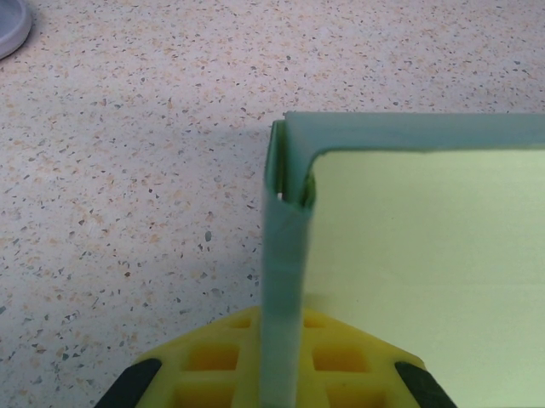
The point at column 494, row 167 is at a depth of 3 in.
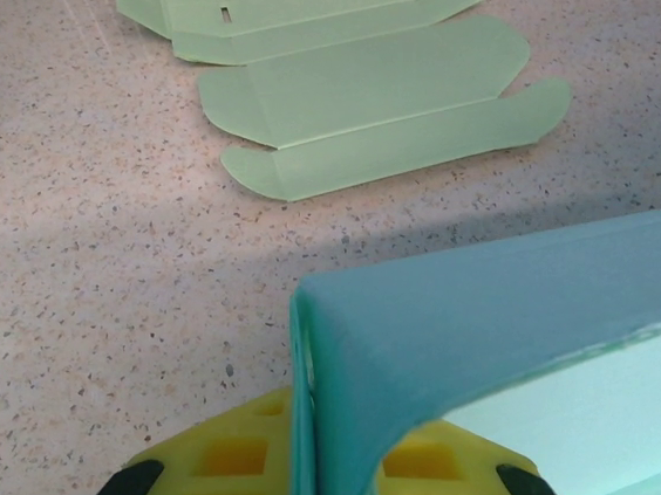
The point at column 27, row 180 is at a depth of 10 in.
